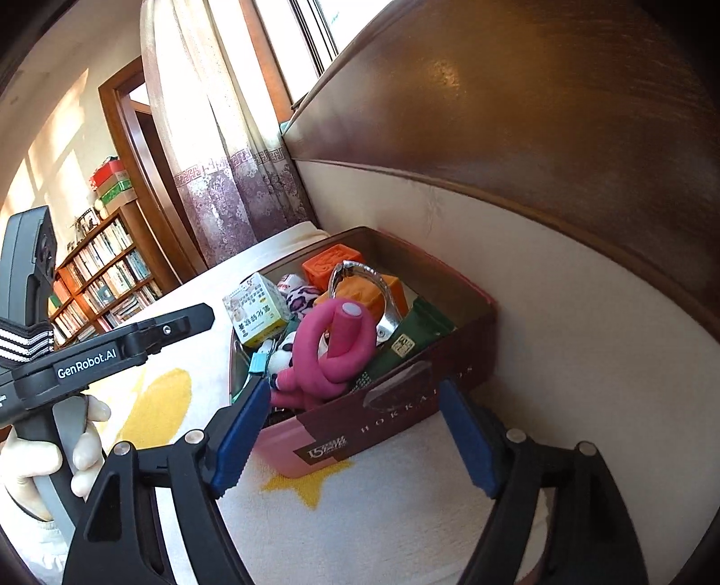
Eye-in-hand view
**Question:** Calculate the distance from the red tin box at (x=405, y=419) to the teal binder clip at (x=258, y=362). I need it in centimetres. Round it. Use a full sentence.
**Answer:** The distance from the red tin box at (x=405, y=419) to the teal binder clip at (x=258, y=362) is 11 centimetres.

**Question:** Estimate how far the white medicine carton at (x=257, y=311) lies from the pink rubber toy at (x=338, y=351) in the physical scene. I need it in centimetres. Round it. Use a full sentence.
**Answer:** The estimated distance from the white medicine carton at (x=257, y=311) to the pink rubber toy at (x=338, y=351) is 10 centimetres.

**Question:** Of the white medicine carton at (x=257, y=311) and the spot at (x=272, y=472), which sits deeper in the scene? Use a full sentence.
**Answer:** Of the two, the white medicine carton at (x=257, y=311) and the spot at (x=272, y=472), the farther is the white medicine carton at (x=257, y=311).

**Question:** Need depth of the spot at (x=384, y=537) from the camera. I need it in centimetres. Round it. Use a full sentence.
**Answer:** By my estimate, the spot at (x=384, y=537) is 11 centimetres from the camera.

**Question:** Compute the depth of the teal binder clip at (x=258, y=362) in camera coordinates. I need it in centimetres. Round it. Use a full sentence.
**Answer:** The estimated depth of the teal binder clip at (x=258, y=362) from the camera is 19 centimetres.

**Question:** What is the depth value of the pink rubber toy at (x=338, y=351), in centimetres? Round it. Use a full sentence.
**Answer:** The pink rubber toy at (x=338, y=351) is at a depth of 16 centimetres.

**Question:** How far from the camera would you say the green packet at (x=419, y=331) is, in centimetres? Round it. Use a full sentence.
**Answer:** The camera is separated from the green packet at (x=419, y=331) by 15 centimetres.

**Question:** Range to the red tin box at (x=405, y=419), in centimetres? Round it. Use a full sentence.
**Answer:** Measured from the camera, the red tin box at (x=405, y=419) is 16 centimetres away.

